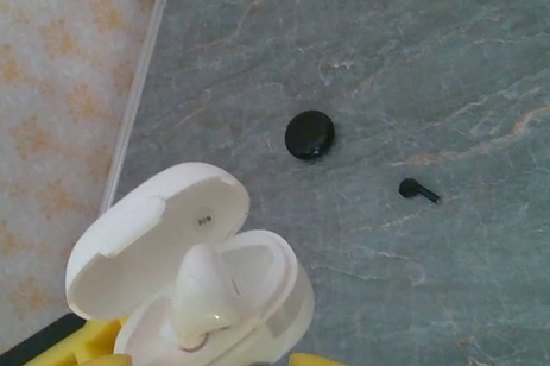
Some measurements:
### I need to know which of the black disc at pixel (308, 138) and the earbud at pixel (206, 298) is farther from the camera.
the black disc

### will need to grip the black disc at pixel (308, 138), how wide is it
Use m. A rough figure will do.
0.05 m

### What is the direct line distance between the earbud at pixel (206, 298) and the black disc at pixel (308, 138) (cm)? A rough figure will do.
37 cm

